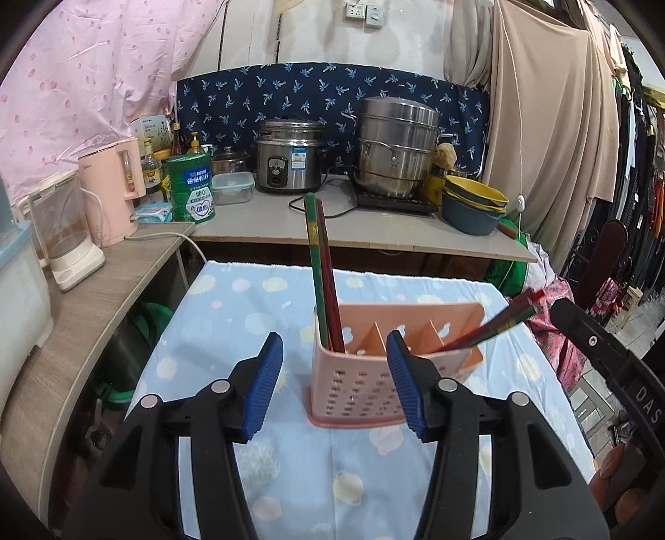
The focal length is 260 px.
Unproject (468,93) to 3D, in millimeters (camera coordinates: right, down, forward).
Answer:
(618, -802, 840)

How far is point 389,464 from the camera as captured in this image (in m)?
0.220

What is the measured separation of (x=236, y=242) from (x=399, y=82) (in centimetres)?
93.0

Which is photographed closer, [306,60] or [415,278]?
[415,278]

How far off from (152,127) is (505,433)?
1240 millimetres

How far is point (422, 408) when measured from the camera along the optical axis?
67 mm

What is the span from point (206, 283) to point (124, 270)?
18.8 cm

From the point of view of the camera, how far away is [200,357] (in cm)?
31.0

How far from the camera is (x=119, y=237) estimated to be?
46.5cm

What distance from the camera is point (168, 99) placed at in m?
0.784

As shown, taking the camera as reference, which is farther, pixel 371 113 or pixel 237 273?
pixel 371 113

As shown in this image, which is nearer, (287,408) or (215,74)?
(287,408)

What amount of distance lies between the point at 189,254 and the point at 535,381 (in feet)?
2.950

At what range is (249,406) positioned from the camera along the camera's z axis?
6.9cm

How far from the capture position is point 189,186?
21.95 inches

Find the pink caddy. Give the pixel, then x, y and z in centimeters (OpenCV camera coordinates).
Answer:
[353, 382], at (1.8, 9.9, 20.6)

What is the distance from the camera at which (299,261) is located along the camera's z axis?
26.23 inches

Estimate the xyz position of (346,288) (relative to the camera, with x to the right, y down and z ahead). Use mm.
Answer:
(25, 36, 488)
